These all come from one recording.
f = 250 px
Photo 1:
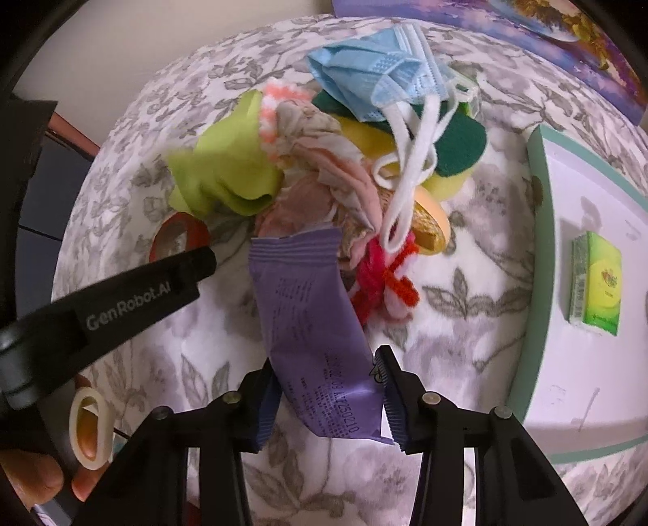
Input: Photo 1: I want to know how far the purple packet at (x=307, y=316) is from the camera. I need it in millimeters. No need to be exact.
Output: Around 91 millimetres.
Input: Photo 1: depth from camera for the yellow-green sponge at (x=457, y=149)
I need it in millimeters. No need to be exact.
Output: It's 97 millimetres away.
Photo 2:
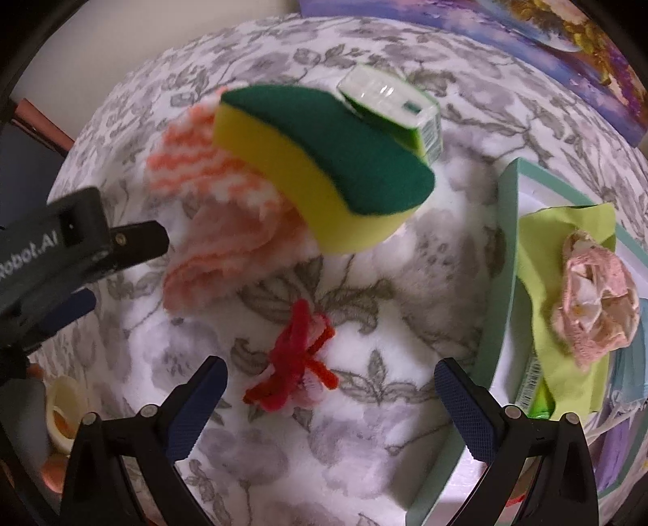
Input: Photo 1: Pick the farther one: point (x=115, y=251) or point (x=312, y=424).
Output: Farther: point (x=115, y=251)
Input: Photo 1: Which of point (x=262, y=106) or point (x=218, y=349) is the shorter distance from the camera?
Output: Point (x=262, y=106) sits closer.
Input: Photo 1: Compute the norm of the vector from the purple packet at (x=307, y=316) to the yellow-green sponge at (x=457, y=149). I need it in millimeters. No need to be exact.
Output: 105 millimetres or so.
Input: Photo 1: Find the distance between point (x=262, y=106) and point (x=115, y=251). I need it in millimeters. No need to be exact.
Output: Straight line: 237 millimetres.
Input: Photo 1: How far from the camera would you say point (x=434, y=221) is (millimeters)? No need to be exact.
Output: 102 millimetres, roughly.
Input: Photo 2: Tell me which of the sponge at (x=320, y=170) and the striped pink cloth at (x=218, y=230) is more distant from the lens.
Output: The striped pink cloth, it's more distant.
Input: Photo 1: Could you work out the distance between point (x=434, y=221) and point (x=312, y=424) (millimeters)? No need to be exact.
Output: Somewhere around 105 millimetres.
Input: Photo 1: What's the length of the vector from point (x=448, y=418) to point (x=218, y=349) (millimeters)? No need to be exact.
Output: 151 millimetres or so.
